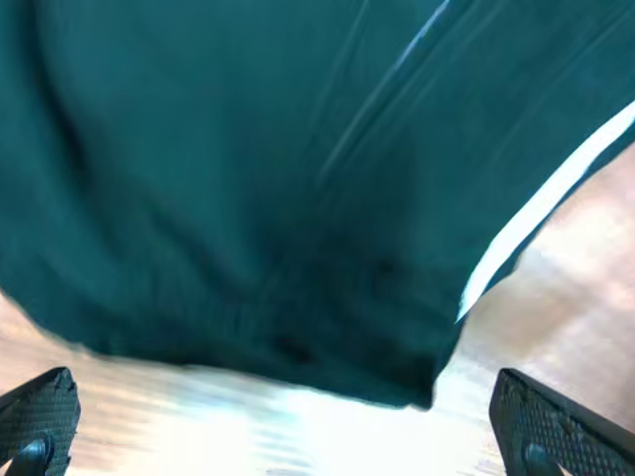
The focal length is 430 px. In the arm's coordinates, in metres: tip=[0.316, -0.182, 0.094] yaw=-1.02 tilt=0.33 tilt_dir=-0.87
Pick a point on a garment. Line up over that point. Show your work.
Garment: pixel (229, 176)
Going straight down, the gripper lands at: (209, 227)
Error right in the image ≈ 0.009 m
Error up in the image ≈ 0.021 m
Image right, in the arm's axes = (cos(yaw), sin(yaw)) = (cos(-1.02), sin(-1.02)) = (0.523, -0.852)
Image up, in the arm's axes = (-sin(yaw), cos(yaw)) = (0.852, 0.523)
Move = error right × image right + error up × image up = 0.009 × (0.523, -0.852) + 0.021 × (0.852, 0.523) = (0.023, 0.003) m
Target = tip + move = (0.316, -0.182) + (0.023, 0.003) = (0.339, -0.179) m
Distance to move = √(0.023² + 0.003²) = 0.023 m
Lined up already (within 0.02 m)? 0.023 ≥ 0.02, so no
